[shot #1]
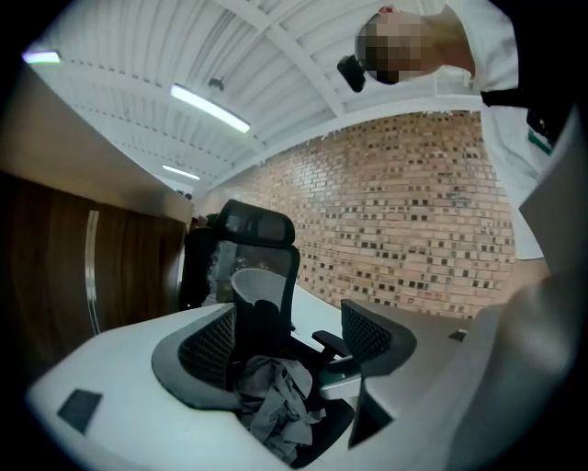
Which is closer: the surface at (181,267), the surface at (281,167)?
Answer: surface at (181,267)
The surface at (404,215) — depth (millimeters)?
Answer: 881
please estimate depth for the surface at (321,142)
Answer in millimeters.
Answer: 1556
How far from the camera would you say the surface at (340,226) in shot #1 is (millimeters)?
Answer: 1233
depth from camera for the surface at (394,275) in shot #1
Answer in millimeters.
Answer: 865
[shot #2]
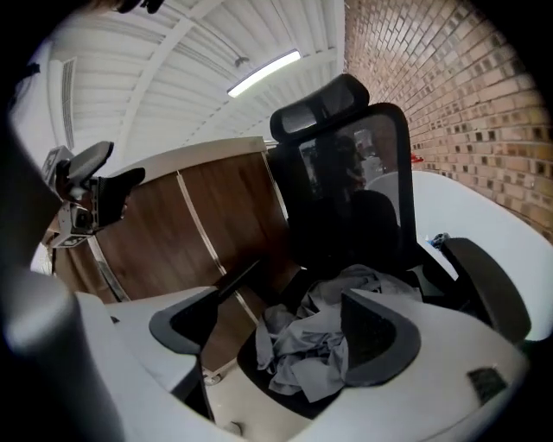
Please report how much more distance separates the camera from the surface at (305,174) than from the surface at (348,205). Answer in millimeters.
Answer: 69
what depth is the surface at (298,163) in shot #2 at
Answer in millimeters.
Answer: 467
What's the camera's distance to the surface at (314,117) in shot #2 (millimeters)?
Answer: 373
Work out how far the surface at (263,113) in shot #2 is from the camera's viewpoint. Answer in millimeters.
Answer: 2891
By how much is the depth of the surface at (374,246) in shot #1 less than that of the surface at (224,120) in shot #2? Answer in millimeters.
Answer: 1509
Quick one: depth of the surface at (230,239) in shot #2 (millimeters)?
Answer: 467
